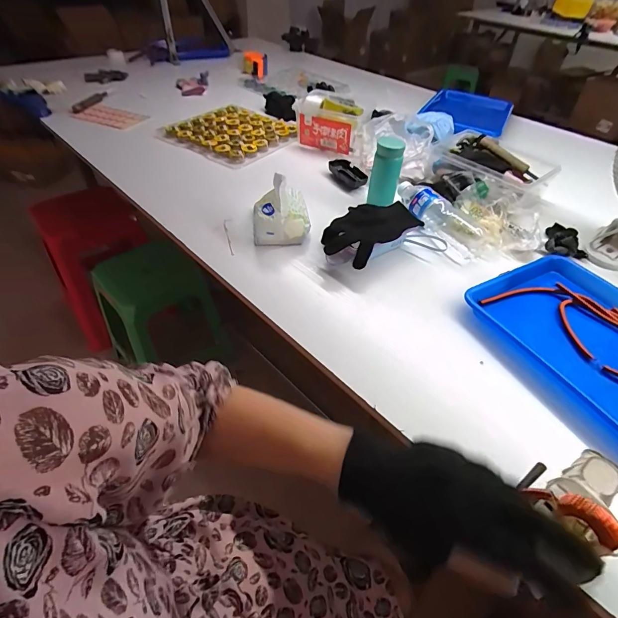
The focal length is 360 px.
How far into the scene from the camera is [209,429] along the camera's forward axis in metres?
0.333

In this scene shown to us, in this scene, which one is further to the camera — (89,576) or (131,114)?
(131,114)

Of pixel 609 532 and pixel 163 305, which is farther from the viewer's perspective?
pixel 163 305

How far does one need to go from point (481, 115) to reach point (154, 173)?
3.720ft

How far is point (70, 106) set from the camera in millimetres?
1016

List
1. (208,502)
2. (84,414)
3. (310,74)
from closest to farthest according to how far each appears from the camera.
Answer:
(84,414)
(208,502)
(310,74)

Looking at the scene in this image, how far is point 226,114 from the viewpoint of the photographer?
1051 millimetres

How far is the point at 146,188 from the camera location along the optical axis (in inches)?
47.97

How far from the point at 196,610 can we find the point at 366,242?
518 millimetres

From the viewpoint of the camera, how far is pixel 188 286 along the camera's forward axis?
105.2 cm

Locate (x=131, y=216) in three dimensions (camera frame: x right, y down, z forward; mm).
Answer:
(-602, -313, 1235)

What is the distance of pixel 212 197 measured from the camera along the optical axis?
118.1cm

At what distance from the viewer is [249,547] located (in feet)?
1.633

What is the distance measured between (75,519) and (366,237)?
52.4 cm

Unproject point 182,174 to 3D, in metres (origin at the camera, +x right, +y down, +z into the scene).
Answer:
(-0.375, -0.401, 1.083)

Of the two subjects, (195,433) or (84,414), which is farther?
(195,433)

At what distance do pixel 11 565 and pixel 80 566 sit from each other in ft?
0.160

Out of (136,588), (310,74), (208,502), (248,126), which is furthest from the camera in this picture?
(310,74)

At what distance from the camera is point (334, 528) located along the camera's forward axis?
0.780 metres

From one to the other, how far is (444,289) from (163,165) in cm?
88.5

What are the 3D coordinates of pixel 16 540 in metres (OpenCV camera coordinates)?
(-0.124, 0.098, 0.154)

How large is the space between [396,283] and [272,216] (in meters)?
0.247

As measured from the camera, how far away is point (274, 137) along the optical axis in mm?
1011
